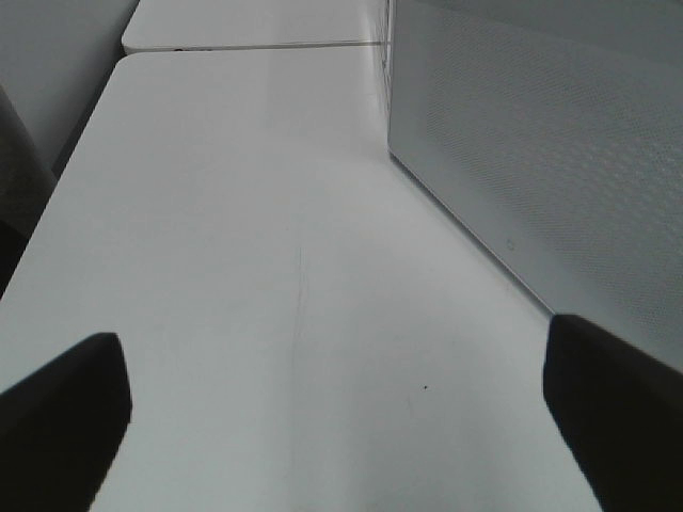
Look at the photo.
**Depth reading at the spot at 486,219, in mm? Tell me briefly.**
The z-distance from the camera to the spot at 486,219 is 440 mm.

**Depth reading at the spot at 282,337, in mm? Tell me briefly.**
The z-distance from the camera to the spot at 282,337 is 414 mm.

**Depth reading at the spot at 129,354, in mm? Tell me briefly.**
The z-distance from the camera to the spot at 129,354 is 411 mm.

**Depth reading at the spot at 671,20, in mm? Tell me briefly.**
The z-distance from the camera to the spot at 671,20 is 244 mm.

